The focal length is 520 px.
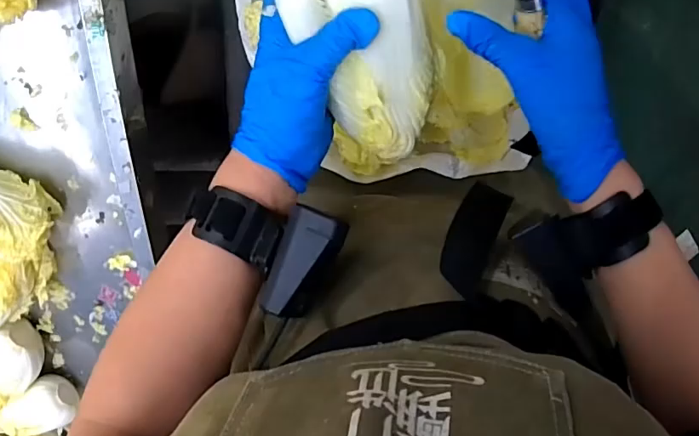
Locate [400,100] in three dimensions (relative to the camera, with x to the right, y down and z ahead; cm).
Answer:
(3.5, -7.6, 33.7)

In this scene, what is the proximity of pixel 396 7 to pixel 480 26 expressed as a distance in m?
0.052

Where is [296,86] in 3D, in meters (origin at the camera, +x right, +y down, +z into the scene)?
(-0.030, -0.080, 0.310)

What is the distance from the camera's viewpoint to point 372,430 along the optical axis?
0.172 m

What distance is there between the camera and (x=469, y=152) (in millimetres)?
560

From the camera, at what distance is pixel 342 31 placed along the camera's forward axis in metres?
0.297

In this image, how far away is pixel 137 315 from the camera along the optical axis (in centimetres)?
30.2

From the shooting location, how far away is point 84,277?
1.592 ft

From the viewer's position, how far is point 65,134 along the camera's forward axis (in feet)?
1.334

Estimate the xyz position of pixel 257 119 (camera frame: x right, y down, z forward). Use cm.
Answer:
(-5.5, -6.2, 32.0)

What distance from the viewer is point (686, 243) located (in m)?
1.301

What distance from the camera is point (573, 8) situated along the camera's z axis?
302 millimetres

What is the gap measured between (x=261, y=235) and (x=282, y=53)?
0.116 meters

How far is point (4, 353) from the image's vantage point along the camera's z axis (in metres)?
0.484
